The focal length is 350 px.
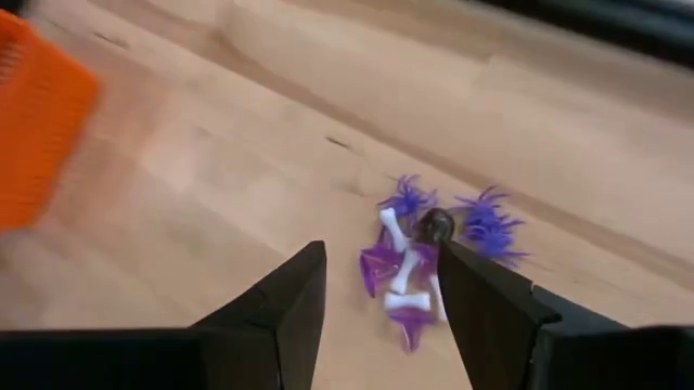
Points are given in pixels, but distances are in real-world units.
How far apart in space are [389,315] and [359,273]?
1.11 inches

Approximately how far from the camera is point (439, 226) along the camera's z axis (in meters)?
0.187

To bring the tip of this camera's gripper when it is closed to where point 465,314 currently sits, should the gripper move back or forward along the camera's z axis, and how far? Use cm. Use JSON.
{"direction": "back", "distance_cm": 2.4}

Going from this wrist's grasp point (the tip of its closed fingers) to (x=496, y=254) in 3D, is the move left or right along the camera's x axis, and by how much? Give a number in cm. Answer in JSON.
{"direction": "right", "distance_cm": 6.3}

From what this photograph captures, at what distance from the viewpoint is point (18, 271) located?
0.267 m

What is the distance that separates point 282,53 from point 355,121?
0.234 feet

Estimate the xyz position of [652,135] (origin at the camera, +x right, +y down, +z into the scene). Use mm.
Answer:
(147, -29, 171)

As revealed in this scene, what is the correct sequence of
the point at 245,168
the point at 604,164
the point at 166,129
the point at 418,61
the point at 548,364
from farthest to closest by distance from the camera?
the point at 166,129 > the point at 245,168 > the point at 418,61 > the point at 604,164 > the point at 548,364

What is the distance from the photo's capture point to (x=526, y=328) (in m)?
0.060

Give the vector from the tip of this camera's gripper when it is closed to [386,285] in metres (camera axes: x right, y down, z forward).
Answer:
(0.008, 0.032, 0.086)

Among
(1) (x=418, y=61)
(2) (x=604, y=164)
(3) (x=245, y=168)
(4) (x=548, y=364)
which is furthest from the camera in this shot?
(3) (x=245, y=168)

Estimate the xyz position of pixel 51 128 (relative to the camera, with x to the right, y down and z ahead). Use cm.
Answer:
(-21.4, -4.7, 24.6)

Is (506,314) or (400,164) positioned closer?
(506,314)

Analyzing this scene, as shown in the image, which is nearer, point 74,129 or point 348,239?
point 348,239

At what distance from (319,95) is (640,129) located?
0.173 m

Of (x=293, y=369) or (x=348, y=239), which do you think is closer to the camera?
(x=293, y=369)

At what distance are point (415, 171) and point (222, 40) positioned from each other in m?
0.165

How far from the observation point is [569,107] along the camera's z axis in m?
0.182

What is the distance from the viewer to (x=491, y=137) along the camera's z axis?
0.191 m

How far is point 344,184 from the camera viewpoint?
0.687 feet

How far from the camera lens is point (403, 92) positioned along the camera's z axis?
207 millimetres

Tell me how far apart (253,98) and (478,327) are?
8.03 inches

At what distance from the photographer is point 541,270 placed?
17.7 cm

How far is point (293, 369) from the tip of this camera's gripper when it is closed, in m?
0.049

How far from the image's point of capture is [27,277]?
264mm

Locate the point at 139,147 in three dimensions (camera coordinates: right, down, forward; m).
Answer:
(-0.155, -0.034, 0.252)

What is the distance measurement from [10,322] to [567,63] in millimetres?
414
